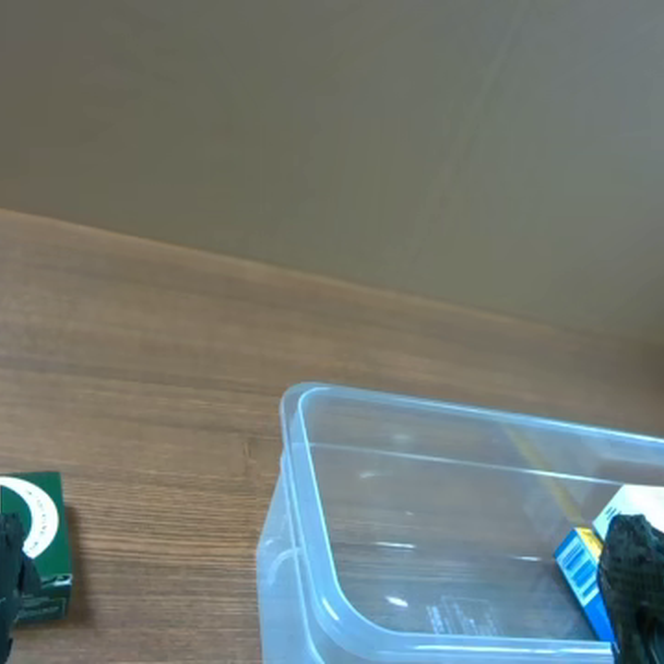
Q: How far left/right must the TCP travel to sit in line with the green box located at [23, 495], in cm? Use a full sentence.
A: Lining my fingers up with the green box located at [23, 495] takes a sideways move of 13 cm to the left.
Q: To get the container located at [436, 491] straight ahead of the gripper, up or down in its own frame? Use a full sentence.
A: In the tool frame, pointing straight at the container located at [436, 491] requires the gripper to move down.
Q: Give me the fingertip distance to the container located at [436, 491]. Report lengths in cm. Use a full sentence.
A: Distance from the claw tips to the container located at [436, 491] is estimated at 25 cm.
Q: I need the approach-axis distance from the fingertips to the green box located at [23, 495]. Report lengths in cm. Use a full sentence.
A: Measured along the approach axis, the fingertips are short of the green box located at [23, 495] by 14 cm.
